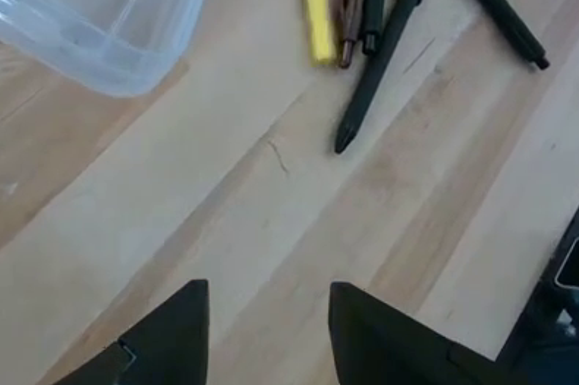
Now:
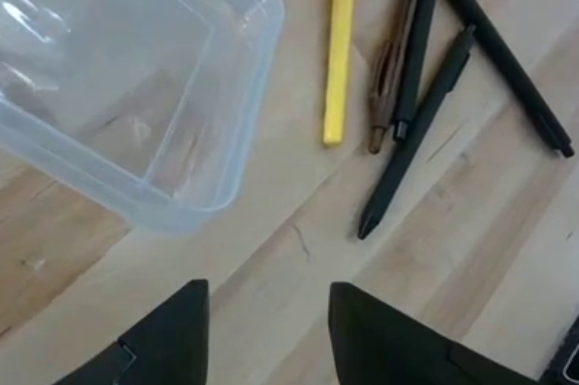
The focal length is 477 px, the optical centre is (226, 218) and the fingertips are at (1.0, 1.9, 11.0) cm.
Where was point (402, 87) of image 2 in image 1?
out of view
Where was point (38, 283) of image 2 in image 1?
[13, 205]
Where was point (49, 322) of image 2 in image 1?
[27, 245]
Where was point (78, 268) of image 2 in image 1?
[53, 189]
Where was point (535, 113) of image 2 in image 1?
[507, 26]
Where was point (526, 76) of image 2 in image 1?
out of view
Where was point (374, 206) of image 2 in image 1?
[349, 121]
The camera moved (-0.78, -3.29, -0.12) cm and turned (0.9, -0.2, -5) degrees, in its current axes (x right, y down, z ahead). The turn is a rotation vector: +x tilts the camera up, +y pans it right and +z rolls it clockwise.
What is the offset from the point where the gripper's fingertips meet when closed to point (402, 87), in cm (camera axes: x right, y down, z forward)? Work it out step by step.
Match in image 1: out of view, so can't triangulate
Depth by eye ≈ 24.1 cm
Right of the camera = (x − centre x) × depth / focal length = (402 − 226) × 24.1 / 477 = 8.9 cm
Down from the camera = (y − centre y) × depth / focal length = (87 − 218) × 24.1 / 477 = -6.6 cm
From the fingertips = (right, down, depth) − fingertips = (8.9, -6.6, 24.1) − (1.0, 1.9, 11.0) = (7.9, -8.5, 13.1) cm
Is that point where the fingertips would close? no
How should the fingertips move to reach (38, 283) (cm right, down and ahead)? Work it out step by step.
Match in image 1: (13, 205)
Lens distortion: small
Corrected for the turn = (13, 205) rotated by (-0.9, 0.2, 5) degrees = (17, 194)
Disparity in y = 194 − 283 = -89 px
Pixels from centre = 194 − 218 = -24 px
Depth = (focal length × move down − pixels from centre × move ahead) / disparity = (477 × (-3.29) − (-24) × (-0.12)) / (-89) = (-1569.33 − 2.88) / (-89) = -1572.21 / (-89) = 17.7 cm
Right of the camera = (x − centre x) × depth / focal length = (38 − 226) × 17.7 / 477 = -7.0 cm
Down from the camera = (y − centre y) × depth / focal length = (283 − 218) × 17.7 / 477 = 2.4 cm
From the fingertips = (right, down, depth) − fingertips = (-7.0, 2.4, 17.7) − (1.0, 1.9, 11.0) = (-8.0, 0.5, 6.7) cm
Is that point where the fingertips would close? no
